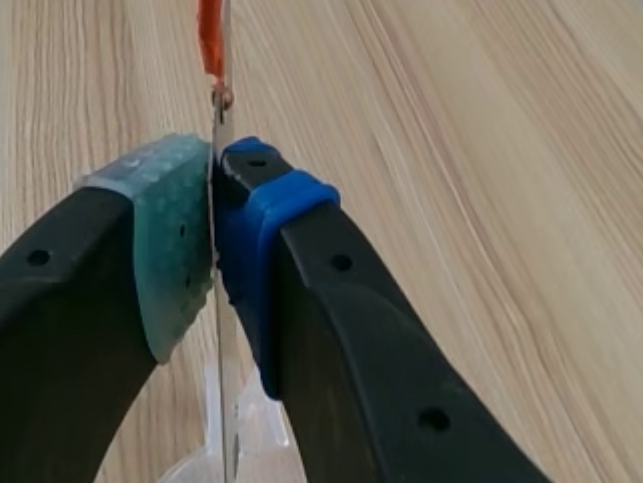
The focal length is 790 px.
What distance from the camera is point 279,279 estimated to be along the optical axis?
101 millimetres

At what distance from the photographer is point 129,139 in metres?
0.489

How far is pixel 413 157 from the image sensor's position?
0.504 meters

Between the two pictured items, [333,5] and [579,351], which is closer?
[579,351]

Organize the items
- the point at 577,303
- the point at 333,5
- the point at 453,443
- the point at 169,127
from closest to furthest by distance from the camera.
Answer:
the point at 453,443 → the point at 577,303 → the point at 169,127 → the point at 333,5

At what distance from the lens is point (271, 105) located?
1.699 feet

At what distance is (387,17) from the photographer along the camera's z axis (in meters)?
0.584

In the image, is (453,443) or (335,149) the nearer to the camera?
(453,443)

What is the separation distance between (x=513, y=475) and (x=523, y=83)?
52.4cm

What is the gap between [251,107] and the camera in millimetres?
516

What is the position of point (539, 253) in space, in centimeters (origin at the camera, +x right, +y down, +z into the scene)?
(12.8, 0.6, 47.0)

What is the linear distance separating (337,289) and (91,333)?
1.17 inches

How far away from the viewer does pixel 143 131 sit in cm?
49.4

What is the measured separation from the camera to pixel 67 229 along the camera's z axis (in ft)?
0.303

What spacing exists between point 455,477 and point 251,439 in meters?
0.337

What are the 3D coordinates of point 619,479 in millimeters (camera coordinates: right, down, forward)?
(143, 114, 396)

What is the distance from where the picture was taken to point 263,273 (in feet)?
0.337

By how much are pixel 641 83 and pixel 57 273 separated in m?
0.561

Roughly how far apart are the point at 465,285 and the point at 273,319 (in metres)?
0.358

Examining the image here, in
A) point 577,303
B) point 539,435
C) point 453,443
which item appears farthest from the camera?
point 577,303

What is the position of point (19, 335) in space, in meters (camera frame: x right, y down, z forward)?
(-0.030, 0.009, 0.077)

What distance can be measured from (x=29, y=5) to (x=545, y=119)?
0.381 metres

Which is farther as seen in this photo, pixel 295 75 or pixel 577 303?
pixel 295 75
